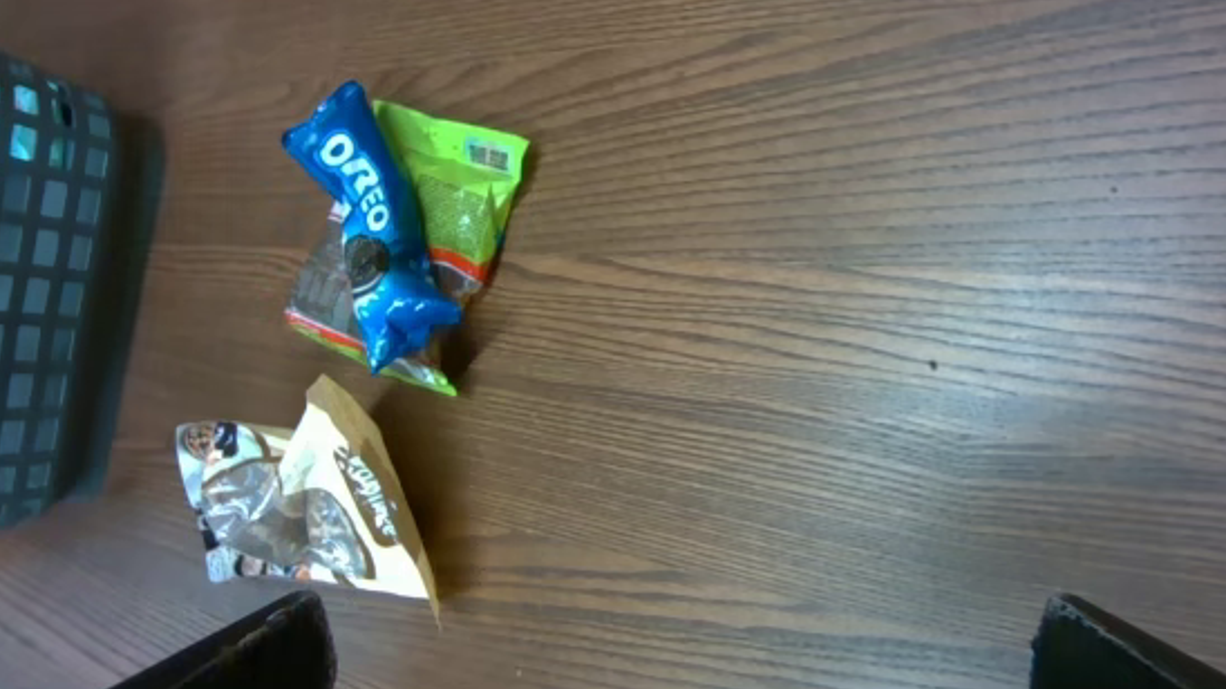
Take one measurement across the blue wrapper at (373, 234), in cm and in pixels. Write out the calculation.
True size ≈ 15.4 cm
Opposite edges: (322, 104), (419, 350)
Size in the image = √((419 - 322)² + (350 - 104)²) = 264 px
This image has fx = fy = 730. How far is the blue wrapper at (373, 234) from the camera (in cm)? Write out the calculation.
Depth = focal length · true size / size in the image = 730 · 15.4 / 264 = 42.6 cm
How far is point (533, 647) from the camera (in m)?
0.421
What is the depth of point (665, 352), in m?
0.392
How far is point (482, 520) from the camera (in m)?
0.441
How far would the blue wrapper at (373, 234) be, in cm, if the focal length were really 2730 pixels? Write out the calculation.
Depth = focal length · true size / size in the image = 2730 · 15.4 / 264 = 159.2 cm
